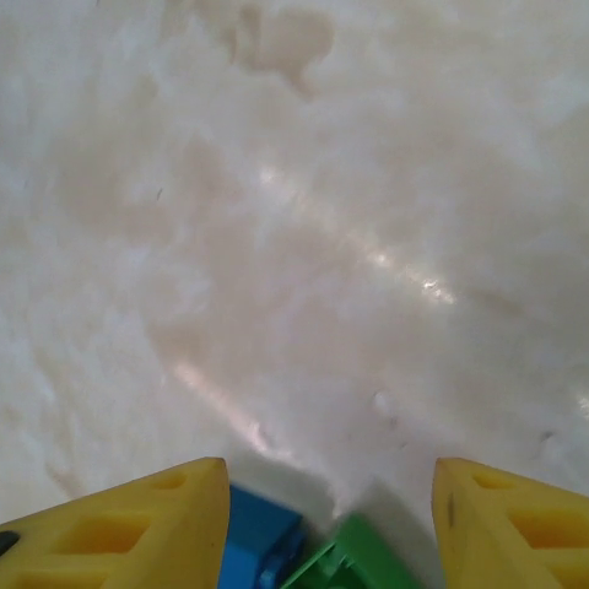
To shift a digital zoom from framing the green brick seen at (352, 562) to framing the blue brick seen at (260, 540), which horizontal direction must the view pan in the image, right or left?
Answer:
left
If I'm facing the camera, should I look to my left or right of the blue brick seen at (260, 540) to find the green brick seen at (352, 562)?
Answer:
left
